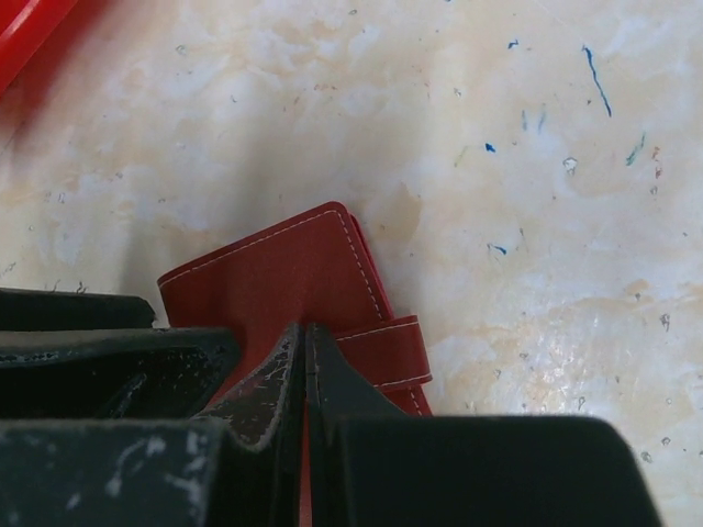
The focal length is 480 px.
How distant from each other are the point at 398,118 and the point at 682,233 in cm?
9.7

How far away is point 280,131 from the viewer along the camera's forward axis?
0.573 ft

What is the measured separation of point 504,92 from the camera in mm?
163

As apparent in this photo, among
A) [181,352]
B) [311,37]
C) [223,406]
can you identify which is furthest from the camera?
[311,37]

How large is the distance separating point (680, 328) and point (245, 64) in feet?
0.568

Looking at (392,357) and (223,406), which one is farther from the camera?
(392,357)

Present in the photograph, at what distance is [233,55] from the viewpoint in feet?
0.587

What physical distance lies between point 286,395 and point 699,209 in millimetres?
142

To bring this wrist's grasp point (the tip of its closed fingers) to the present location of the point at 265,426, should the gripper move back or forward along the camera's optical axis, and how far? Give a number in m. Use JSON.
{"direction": "back", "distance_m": 0.077}

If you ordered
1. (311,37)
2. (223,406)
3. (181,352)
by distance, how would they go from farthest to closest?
(311,37) → (181,352) → (223,406)

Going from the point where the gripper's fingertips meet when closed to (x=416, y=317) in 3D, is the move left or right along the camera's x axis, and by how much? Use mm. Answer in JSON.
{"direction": "right", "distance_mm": 35}

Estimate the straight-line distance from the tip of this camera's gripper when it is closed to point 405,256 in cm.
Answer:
4.4

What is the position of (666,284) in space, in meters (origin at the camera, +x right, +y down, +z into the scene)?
(0.098, 0.007, 0.153)

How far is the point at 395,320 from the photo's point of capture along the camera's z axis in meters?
0.157

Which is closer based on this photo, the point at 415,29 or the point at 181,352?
the point at 181,352

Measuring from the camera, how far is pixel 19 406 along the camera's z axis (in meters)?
0.092

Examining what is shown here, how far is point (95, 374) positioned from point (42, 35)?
5.23 inches

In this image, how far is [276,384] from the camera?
0.093 metres

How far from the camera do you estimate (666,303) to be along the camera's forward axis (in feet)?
0.501

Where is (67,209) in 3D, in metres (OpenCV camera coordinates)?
(-0.117, -0.022, 0.188)

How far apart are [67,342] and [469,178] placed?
0.129 m

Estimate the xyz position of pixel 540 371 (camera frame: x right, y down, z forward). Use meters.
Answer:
(0.061, 0.035, 0.158)

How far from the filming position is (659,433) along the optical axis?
0.498ft

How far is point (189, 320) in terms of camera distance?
0.525 ft

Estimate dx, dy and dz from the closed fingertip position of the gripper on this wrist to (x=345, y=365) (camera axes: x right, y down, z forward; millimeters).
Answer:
(12, 1, -42)

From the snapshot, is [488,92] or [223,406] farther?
[488,92]
